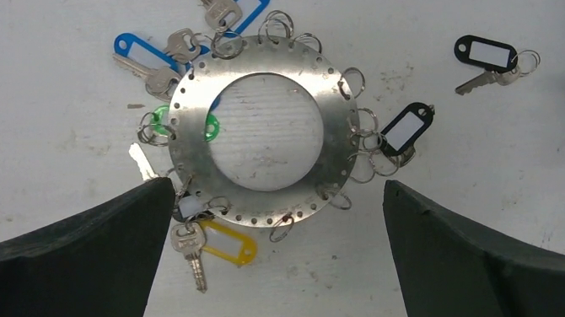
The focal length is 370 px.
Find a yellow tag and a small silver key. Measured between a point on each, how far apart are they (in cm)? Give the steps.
Yellow tag: pixel (228, 243), depth ≈ 26.9 cm
Small silver key: pixel (179, 51), depth ≈ 26.8 cm
Offset in the image plane ≈ 14.6 cm
Depth offset = 26.9 - 26.8 = 0.1 cm
Straight-line distance = sqrt(offset in the image plane^2 + depth offset^2) = sqrt(14.6^2 + 0.1^2) = 14.6 cm
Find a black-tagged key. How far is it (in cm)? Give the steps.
Position in the image: (402, 131)
Edge pixels: (382, 152), (431, 105)
Apparent size = sqrt((431 - 382)^2 + (152 - 105)^2) = 68 px
Physical size ≈ 5.1 cm
Depth = focal length * physical size / apparent size = 370 * 5.1 / 68 = 27.7 cm
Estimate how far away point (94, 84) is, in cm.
26.7
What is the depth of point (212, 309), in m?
0.27
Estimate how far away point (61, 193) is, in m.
0.27
